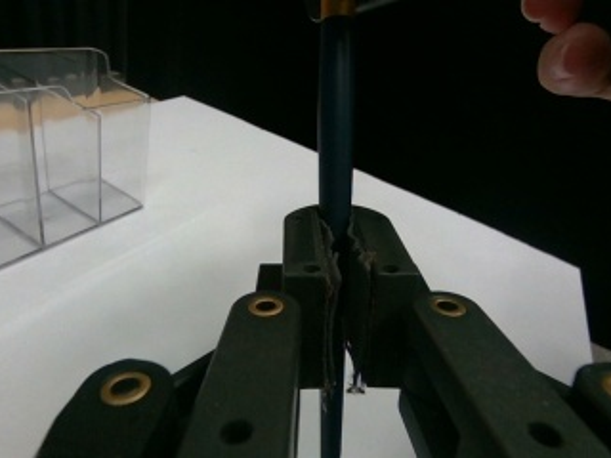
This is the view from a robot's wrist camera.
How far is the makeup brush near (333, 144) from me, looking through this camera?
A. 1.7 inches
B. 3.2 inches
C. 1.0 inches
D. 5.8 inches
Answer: B
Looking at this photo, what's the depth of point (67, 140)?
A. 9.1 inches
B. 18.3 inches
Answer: A
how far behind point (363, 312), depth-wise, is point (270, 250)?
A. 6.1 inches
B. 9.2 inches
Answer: B
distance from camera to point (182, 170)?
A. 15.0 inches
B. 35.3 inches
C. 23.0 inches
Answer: A
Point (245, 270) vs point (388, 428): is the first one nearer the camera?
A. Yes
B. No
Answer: B
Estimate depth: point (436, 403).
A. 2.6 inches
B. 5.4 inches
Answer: A
